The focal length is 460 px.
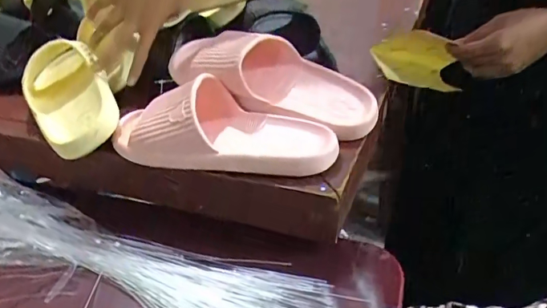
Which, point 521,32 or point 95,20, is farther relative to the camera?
point 95,20

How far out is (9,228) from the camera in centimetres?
51.8

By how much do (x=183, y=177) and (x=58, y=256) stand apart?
6.11 inches

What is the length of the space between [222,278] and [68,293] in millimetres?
154

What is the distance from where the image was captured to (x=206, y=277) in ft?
1.489

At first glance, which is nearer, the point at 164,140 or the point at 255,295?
the point at 255,295

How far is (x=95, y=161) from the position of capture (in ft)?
1.695

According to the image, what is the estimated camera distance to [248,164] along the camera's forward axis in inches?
18.03

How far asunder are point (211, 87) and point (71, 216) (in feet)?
0.744

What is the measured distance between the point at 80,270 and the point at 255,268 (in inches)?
7.15

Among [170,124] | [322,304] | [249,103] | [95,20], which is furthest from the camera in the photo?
[95,20]

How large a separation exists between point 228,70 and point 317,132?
0.123 metres

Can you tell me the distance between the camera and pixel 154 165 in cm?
48.8

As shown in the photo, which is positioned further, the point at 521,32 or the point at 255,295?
the point at 521,32

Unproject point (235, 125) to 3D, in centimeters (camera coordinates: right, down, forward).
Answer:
(-4.6, -3.4, 54.6)

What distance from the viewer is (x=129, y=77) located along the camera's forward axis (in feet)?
1.978

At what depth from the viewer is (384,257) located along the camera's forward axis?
1.546ft

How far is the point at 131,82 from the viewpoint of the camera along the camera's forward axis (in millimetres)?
596

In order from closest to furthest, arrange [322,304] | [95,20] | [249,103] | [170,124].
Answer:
[322,304] < [170,124] < [249,103] < [95,20]

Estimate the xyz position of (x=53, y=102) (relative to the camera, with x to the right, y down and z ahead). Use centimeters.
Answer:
(-29.9, -7.0, 61.9)

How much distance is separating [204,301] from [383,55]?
454 mm

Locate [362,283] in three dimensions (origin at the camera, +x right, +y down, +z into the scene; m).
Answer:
(0.087, 0.126, 0.443)

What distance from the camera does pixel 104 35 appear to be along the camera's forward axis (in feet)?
2.030
